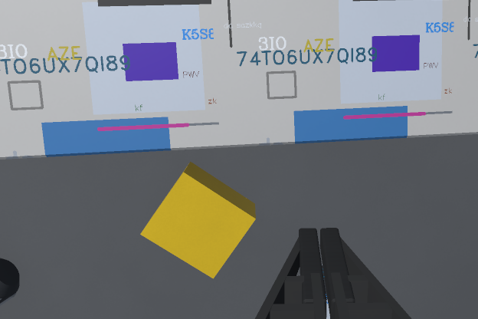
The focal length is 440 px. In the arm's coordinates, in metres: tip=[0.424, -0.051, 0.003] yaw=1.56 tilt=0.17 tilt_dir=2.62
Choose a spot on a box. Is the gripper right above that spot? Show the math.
Box: at (256, 47)
Going straight down, the gripper lands at: (294, 183)
Gap right in the image: about -0.019 m
Gap up in the image: about 0.059 m
Image right, in the arm's axes = (cos(yaw), sin(yaw)) = (cos(1.56), sin(1.56)) = (0.011, 1.000)
Image up, in the arm's axes = (-sin(yaw), cos(yaw)) = (-1.000, 0.011)
Move = gap right * image right + gap up * image up = -0.019 * (0.011, 1.000) + 0.059 * (-1.000, 0.011) = (-0.059, -0.018) m
Target = tip + move = (0.424, -0.051) + (-0.059, -0.018) = (0.365, -0.069) m
Distance to move = sqrt((-0.059)^2 + (-0.018)^2) = 0.062 m
Lined up (within 0.02 m)? 0.062 >= 0.02, so no
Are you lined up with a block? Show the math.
Block: at (201, 220)
Going straight down, the gripper lands at: (294, 183)
Gap right in the image: about -0.042 m
Gap up in the image: about -0.009 m
Image right, in the arm's axes = (cos(yaw), sin(yaw)) = (cos(1.56), sin(1.56)) = (0.011, 1.000)
Image up, in the arm's axes = (-sin(yaw), cos(yaw)) = (-1.000, 0.011)
Move = gap right * image right + gap up * image up = -0.042 * (0.011, 1.000) + (-0.009) * (-1.000, 0.011) = (0.009, -0.042) m
Target = tip + move = (0.424, -0.051) + (0.009, -0.042) = (0.433, -0.093) m
Distance to move = sqrt(0.009^2 + (-0.042)^2) = 0.043 m
Lined up (within 0.02 m)? 0.043 >= 0.02, so no
